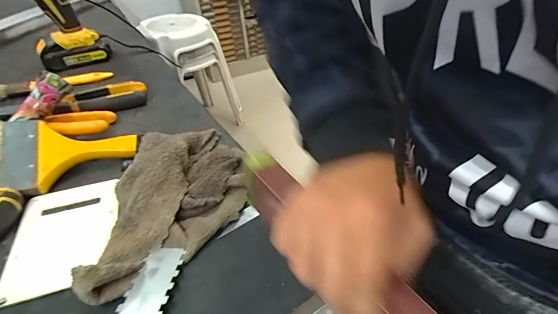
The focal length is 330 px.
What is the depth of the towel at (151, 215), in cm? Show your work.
Opposite edges: (202, 130), (110, 301)
Real size ≈ 20.9 cm
Size in the image = √((202 − 110)² + (301 − 130)²) = 194 px
Depth = focal length × real size / size in the image = 330 × 20.9 / 194 = 35.6 cm
